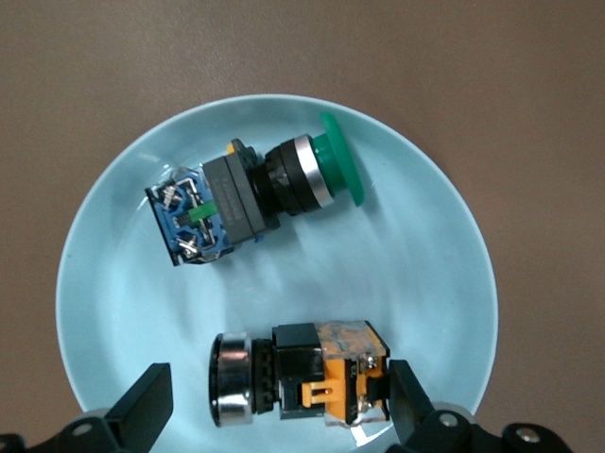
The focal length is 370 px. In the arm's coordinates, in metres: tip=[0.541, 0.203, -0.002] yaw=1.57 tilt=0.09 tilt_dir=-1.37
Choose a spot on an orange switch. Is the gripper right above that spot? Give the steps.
Orange switch: pixel (300, 377)
Where the gripper would land: (282, 368)
Offset right in the picture ≈ 0.011 m
Offset up in the picture ≈ 0.012 m, ignoring height (the point only appears below the landing spot because of the viewpoint)
Picture right, in the arm's axes = (cos(yaw), sin(yaw)) = (cos(1.57), sin(1.57)) = (0.001, 1.000)
Picture up, in the arm's axes = (-sin(yaw), cos(yaw)) = (-1.000, 0.001)
Move = offset right × picture right + offset up × picture up = 0.011 × (0.001, 1.000) + 0.012 × (-1.000, 0.001) = (-0.012, 0.011) m
Target = tip + move = (0.541, 0.203) + (-0.012, 0.011) = (0.529, 0.214) m
Length of the move = √((-0.012)² + 0.011²) = 0.016 m
Lined up (within 0.02 m)? 0.016 < 0.02, so yes
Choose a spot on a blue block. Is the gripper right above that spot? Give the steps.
Blue block: pixel (266, 192)
Where the gripper would land: (282, 368)
Offset right in the picture ≈ -0.002 m
Offset up in the picture ≈ 0.079 m
Picture right, in the arm's axes = (cos(yaw), sin(yaw)) = (cos(1.57), sin(1.57)) = (0.001, 1.000)
Picture up, in the arm's axes = (-sin(yaw), cos(yaw)) = (-1.000, 0.001)
Move = offset right × picture right + offset up × picture up = -0.002 × (0.001, 1.000) + 0.079 × (-1.000, 0.001) = (-0.079, -0.002) m
Target = tip + move = (0.541, 0.203) + (-0.079, -0.002) = (0.462, 0.201) m
Length of the move = √((-0.079)² + (-0.002)²) = 0.079 m
Lined up (within 0.02 m)? 0.079 ≥ 0.02, so no
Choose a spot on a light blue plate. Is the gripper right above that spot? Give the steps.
Light blue plate: pixel (113, 312)
Where the gripper would land: (282, 368)
Offset right in the picture ≈ -0.081 m
Offset up in the picture ≈ 0.024 m
Picture right, in the arm's axes = (cos(yaw), sin(yaw)) = (cos(1.57), sin(1.57)) = (0.001, 1.000)
Picture up, in the arm's axes = (-sin(yaw), cos(yaw)) = (-1.000, 0.001)
Move = offset right × picture right + offset up × picture up = -0.081 × (0.001, 1.000) + 0.024 × (-1.000, 0.001) = (-0.024, -0.081) m
Target = tip + move = (0.541, 0.203) + (-0.024, -0.081) = (0.517, 0.122) m
Length of the move = √((-0.024)² + (-0.081)²) = 0.084 m
Lined up (within 0.02 m)? 0.084 ≥ 0.02, so no
